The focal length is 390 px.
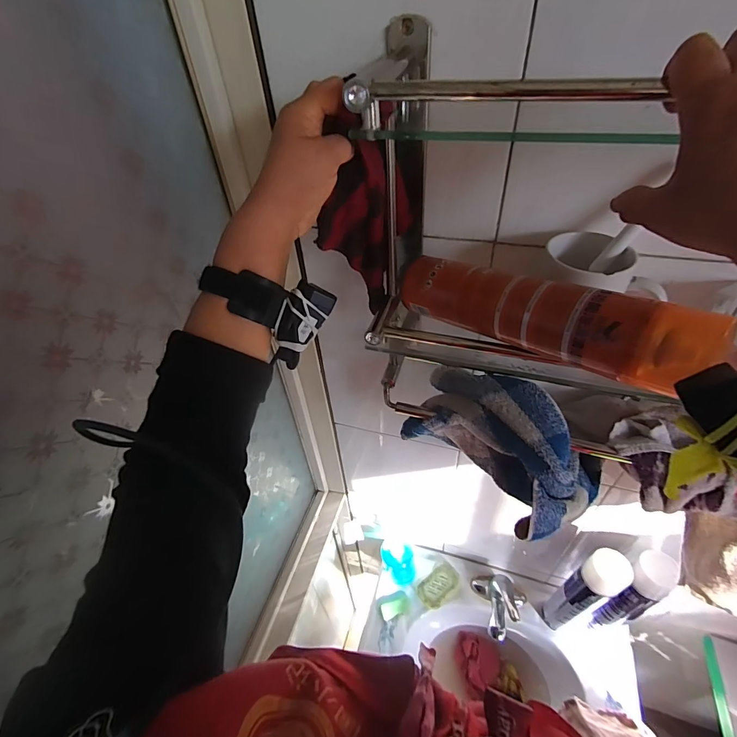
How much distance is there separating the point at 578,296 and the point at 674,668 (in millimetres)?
1595

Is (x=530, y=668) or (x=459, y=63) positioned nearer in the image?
(x=459, y=63)

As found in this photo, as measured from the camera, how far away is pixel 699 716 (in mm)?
1155

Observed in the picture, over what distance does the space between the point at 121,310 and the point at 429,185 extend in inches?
12.93

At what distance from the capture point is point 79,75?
282mm

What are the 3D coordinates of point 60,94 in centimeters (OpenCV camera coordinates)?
(-21.7, -19.2, 27.3)

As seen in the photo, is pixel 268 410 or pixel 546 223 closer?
pixel 546 223

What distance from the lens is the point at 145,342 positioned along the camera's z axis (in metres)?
0.38

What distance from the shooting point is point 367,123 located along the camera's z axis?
28.7cm

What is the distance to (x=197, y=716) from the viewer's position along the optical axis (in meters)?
0.18

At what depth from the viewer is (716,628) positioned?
807mm

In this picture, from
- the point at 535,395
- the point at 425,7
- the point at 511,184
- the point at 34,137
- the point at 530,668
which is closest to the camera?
the point at 34,137

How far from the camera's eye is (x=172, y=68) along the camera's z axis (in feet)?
1.18

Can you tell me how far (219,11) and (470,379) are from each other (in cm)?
44.2

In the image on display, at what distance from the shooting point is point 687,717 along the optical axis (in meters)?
1.19

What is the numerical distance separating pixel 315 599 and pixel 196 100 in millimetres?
1041

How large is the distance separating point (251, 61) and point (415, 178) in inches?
7.64

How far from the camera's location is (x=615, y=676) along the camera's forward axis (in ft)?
2.63

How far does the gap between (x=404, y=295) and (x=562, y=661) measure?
89.0 centimetres

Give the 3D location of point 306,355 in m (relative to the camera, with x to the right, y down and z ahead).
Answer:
(-0.101, -0.022, 0.637)

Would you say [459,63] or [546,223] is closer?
[459,63]

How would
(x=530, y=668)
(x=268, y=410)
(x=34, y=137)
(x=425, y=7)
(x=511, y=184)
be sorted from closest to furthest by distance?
(x=34, y=137), (x=425, y=7), (x=511, y=184), (x=268, y=410), (x=530, y=668)

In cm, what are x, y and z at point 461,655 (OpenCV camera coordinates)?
(21.9, 67.6, 91.4)
